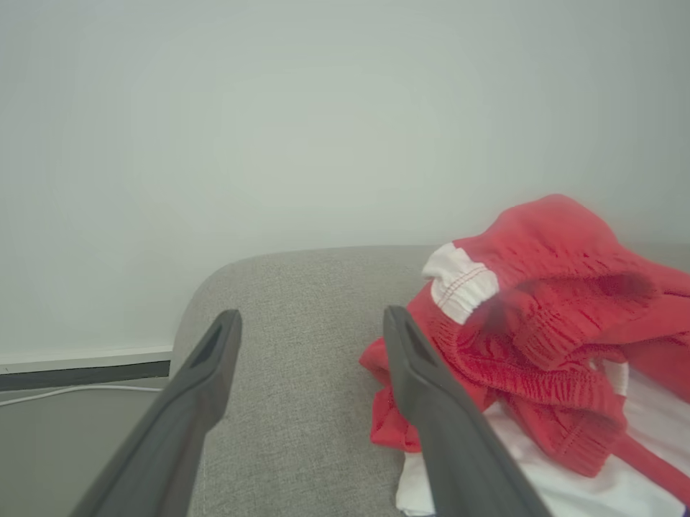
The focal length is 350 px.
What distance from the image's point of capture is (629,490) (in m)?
0.147

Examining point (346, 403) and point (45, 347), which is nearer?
point (346, 403)

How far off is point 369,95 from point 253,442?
1.405 ft

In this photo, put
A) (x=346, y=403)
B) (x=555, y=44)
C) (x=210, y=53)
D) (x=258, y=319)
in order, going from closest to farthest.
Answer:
1. (x=346, y=403)
2. (x=258, y=319)
3. (x=210, y=53)
4. (x=555, y=44)

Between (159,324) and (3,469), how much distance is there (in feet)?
0.972

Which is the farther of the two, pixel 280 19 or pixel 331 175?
pixel 331 175

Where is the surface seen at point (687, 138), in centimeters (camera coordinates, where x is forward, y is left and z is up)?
(63.8, -56.8, 19.8)

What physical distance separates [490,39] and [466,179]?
19.0 cm

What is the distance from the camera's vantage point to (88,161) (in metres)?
0.410

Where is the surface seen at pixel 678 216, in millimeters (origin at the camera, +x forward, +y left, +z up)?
(717, -627, 78)

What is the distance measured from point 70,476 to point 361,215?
580 millimetres

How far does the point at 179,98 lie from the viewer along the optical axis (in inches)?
15.97

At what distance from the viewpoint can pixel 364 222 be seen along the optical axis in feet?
1.913

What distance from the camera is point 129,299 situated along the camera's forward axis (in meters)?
0.535

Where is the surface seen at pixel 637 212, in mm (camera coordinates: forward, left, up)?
(708, -541, 83)

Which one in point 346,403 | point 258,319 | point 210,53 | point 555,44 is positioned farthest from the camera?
point 555,44

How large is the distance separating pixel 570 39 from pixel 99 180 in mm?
633

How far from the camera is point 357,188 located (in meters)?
0.546

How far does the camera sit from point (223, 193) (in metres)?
0.486

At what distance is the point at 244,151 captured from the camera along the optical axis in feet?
1.518

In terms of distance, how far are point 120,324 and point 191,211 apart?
252 mm

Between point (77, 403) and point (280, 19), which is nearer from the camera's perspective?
point (280, 19)

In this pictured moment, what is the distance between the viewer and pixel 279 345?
243 mm
